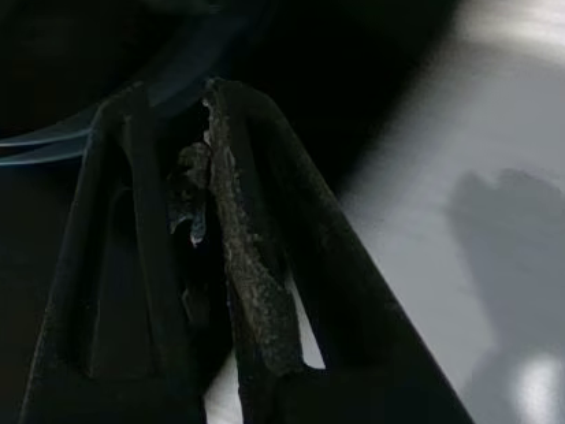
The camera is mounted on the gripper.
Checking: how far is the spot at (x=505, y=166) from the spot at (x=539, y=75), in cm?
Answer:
2.8 cm
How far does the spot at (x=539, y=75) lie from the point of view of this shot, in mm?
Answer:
262 mm
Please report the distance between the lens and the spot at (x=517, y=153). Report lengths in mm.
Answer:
260 mm
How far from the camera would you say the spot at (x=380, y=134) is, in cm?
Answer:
25.8 cm
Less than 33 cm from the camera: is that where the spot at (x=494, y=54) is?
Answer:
Yes
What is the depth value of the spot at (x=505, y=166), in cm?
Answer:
26.0 cm
